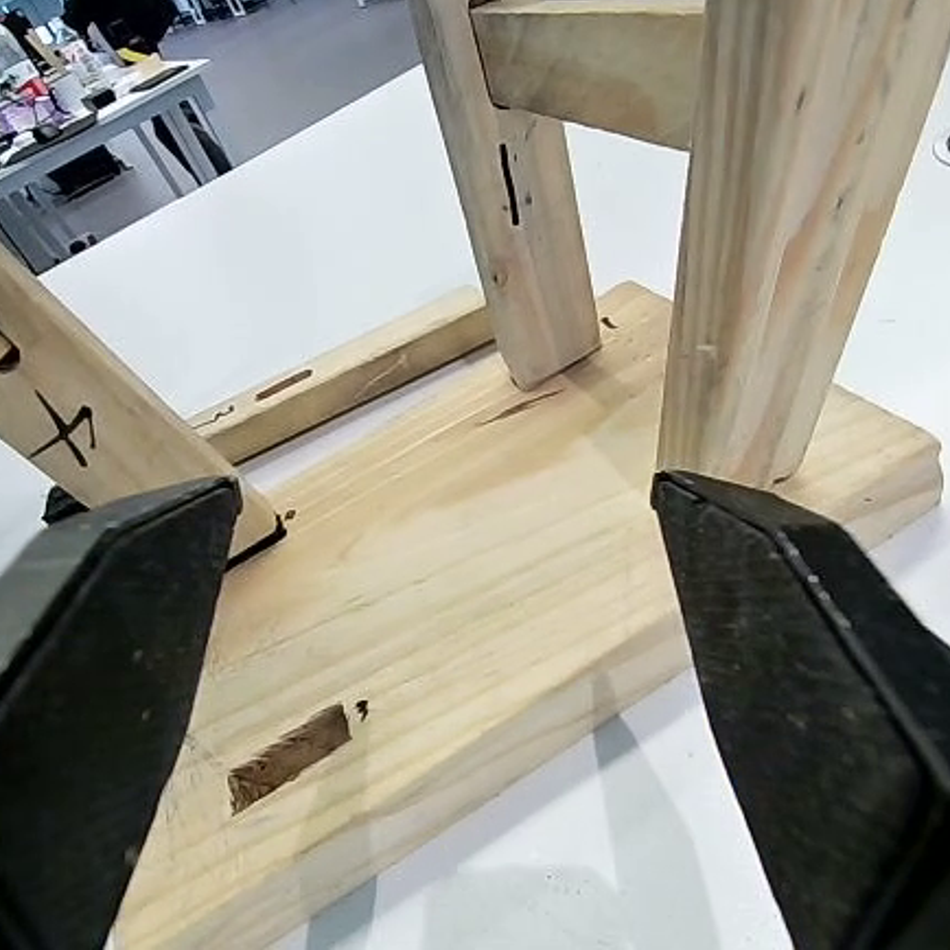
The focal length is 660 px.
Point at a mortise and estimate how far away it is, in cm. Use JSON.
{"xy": [281, 762], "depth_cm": 17.8}
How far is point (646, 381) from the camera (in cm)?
24.0
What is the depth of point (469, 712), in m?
0.17
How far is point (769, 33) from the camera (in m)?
0.10
